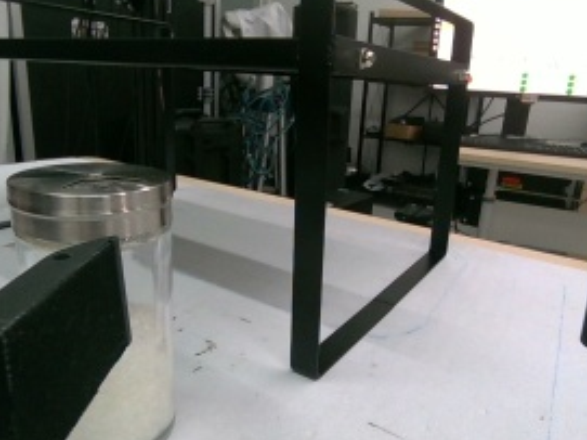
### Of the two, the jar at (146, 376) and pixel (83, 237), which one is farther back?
jar at (146, 376)

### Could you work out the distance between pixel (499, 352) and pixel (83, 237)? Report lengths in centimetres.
21.7

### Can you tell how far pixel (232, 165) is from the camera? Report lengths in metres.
2.275

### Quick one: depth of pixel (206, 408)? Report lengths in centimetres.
19.8

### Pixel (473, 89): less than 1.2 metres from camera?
no

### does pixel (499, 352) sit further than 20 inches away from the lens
no

